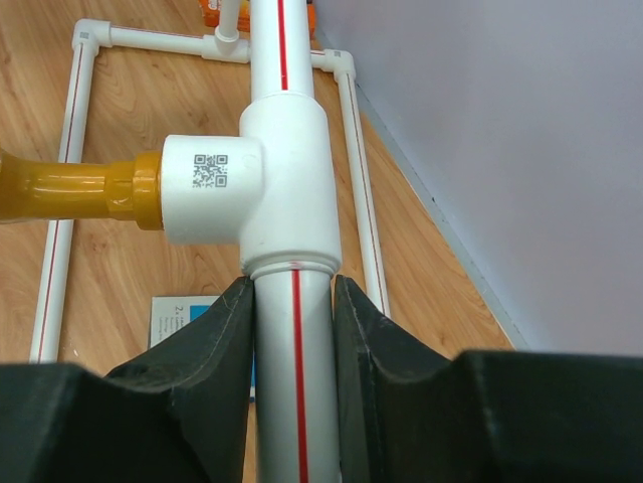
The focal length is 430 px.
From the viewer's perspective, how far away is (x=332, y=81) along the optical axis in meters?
0.694

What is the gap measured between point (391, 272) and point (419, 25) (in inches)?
13.02

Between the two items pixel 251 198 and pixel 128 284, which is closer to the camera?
pixel 251 198

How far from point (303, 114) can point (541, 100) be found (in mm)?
426

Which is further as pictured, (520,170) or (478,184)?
(478,184)

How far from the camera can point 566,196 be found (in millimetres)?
495

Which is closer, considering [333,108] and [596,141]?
[596,141]

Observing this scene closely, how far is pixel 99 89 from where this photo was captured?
0.571 metres

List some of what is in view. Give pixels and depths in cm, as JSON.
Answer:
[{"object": "tee", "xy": [278, 172], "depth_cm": 13.6}]

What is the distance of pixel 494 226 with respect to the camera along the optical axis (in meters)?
0.595

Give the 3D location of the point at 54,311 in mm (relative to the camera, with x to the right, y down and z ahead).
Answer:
(-280, 74, 434)

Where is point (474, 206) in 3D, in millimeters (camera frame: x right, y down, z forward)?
(213, -48, 614)

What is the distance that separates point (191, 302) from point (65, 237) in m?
0.159

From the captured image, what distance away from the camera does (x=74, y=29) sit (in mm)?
569

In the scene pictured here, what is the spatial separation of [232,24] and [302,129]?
0.534 metres

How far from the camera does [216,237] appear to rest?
0.137m

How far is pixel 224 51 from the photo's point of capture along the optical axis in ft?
2.031

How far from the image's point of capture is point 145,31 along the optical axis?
1.969 ft
